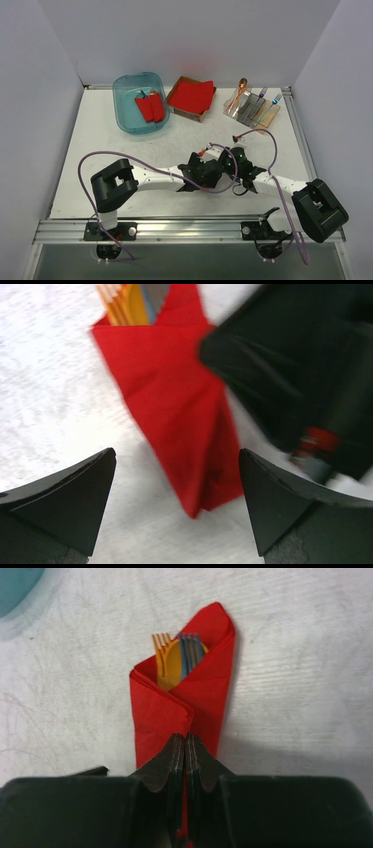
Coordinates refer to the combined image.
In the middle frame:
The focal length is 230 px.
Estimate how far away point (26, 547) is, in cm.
6.8
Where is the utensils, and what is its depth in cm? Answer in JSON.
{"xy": [131, 305], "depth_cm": 16.5}
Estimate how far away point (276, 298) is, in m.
0.081
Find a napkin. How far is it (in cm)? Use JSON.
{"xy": [175, 412], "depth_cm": 17.1}
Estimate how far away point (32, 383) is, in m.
0.188
